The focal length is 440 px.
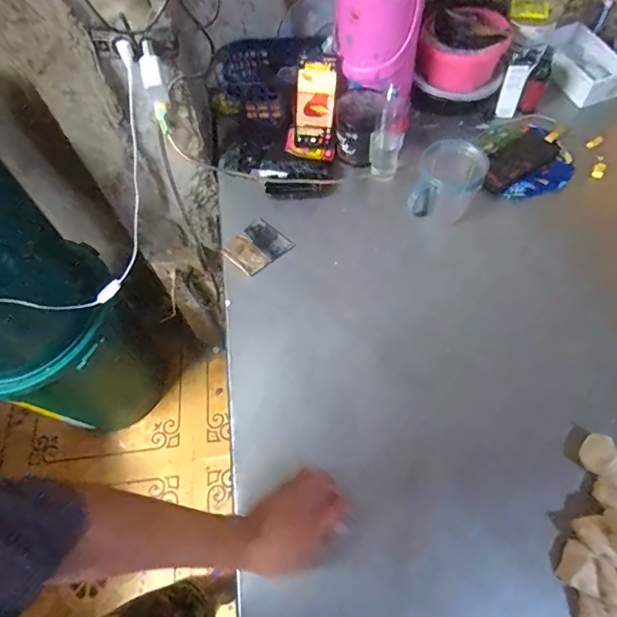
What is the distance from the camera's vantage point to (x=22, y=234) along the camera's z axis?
0.879 metres

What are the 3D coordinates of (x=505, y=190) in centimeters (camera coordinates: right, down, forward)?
(37.7, -22.7, 84.2)

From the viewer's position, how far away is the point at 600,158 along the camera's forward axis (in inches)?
34.35

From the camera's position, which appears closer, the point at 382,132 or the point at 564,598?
the point at 564,598

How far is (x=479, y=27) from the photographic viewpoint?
0.844 metres

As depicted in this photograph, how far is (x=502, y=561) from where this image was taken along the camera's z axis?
0.542 meters

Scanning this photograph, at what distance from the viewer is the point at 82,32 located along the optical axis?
0.657 meters

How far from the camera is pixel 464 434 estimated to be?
24.15 inches

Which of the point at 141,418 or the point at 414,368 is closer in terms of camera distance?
the point at 414,368

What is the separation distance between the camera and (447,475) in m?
0.594

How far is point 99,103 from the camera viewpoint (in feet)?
2.463

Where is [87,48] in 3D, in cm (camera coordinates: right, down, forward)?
(-33.6, -39.6, 66.8)

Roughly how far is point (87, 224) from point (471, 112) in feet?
3.861

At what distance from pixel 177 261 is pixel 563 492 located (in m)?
0.966

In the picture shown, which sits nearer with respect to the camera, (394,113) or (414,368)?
(414,368)

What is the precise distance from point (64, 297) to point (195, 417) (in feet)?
2.251

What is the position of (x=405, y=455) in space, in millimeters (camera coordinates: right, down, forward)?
(135, 205, 611)

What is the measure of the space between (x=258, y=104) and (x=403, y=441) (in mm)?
732

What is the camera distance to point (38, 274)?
0.952m

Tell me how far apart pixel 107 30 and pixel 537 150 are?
79.3cm

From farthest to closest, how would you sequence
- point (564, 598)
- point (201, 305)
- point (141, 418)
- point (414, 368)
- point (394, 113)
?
point (141, 418), point (201, 305), point (394, 113), point (414, 368), point (564, 598)

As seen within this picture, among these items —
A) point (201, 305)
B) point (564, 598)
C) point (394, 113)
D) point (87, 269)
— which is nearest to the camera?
point (564, 598)

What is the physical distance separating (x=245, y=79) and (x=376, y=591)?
3.160 ft
